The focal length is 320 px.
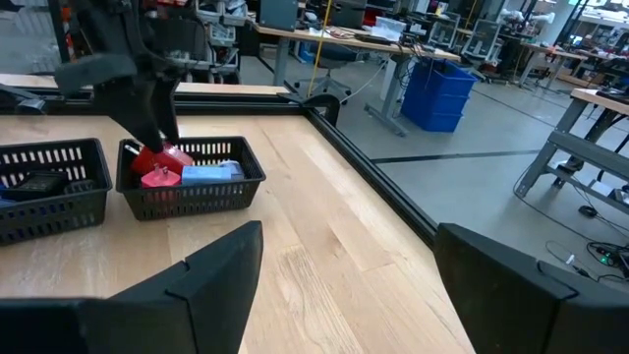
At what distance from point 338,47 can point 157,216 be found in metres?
2.793

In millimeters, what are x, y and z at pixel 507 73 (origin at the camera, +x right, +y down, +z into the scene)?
(3266, -1805, 5363)

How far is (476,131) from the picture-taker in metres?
3.434

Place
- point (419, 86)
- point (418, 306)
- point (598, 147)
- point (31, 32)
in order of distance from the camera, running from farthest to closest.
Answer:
point (419, 86), point (31, 32), point (598, 147), point (418, 306)

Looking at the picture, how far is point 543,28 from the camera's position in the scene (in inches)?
188.50

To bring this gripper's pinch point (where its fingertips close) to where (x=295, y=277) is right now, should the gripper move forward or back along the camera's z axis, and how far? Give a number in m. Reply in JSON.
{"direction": "forward", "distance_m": 0.215}

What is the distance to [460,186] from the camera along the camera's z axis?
2.323 meters

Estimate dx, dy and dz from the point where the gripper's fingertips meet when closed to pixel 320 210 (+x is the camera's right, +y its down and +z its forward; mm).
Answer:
(-5, 24, 315)

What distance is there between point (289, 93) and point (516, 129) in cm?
392.9

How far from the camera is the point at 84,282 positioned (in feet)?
0.894

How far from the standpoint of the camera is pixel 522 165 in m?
2.878

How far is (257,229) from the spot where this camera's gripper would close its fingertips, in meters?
0.031

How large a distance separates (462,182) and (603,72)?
13.413ft

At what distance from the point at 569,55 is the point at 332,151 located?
18.903 feet

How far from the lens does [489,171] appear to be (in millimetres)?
2637

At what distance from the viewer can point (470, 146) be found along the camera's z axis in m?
3.039

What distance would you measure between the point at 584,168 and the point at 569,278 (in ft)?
11.023

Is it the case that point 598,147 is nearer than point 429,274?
No

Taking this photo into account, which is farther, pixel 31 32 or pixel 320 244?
pixel 31 32

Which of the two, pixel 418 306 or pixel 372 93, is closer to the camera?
pixel 418 306

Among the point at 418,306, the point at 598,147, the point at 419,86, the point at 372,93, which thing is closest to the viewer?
the point at 418,306

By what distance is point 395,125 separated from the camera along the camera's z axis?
115.60 inches

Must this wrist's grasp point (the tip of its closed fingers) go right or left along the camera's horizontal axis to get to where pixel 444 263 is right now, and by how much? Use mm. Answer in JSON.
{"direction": "right", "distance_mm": 28}

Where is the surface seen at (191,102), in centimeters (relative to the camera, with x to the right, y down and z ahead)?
(-23.5, -14.3, 59.2)

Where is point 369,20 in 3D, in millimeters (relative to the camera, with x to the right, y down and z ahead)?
(573, -1731, 3437)

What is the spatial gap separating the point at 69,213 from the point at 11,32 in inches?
129.85

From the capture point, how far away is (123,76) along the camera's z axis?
27.9 centimetres
